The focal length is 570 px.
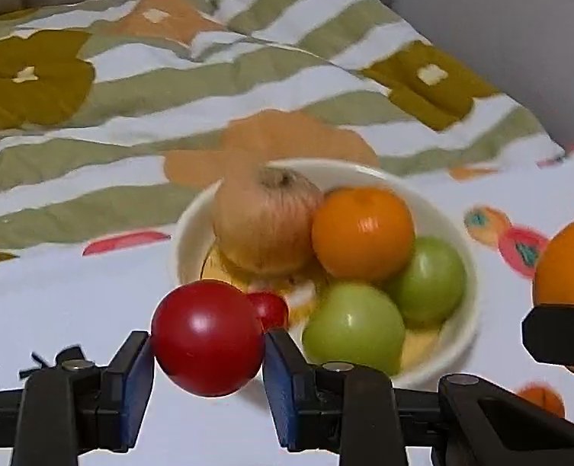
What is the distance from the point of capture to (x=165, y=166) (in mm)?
747

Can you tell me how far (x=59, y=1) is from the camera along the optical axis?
1193mm

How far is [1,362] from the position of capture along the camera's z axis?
313mm

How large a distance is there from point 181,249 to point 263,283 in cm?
5.9

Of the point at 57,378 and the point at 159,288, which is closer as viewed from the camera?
the point at 57,378

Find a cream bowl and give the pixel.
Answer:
(439, 221)

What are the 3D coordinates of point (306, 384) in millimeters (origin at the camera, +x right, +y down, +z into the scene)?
(4, 32, 116)

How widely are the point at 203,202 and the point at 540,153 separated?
1.888 ft

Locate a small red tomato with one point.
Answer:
(271, 308)

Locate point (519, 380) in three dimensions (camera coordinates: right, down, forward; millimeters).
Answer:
(151, 94, 336)

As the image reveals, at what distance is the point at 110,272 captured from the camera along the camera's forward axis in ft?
1.238

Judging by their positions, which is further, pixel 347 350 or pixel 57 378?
pixel 347 350

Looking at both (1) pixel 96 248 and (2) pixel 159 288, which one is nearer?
(2) pixel 159 288

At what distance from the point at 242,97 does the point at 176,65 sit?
121mm

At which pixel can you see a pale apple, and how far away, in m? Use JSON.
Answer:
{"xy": [267, 213], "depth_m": 0.336}

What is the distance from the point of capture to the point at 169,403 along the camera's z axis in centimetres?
30.8

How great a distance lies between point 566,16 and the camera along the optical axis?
3.152ft

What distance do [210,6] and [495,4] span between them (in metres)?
0.642

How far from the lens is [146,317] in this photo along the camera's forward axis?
35.2 centimetres

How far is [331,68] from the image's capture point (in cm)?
90.3
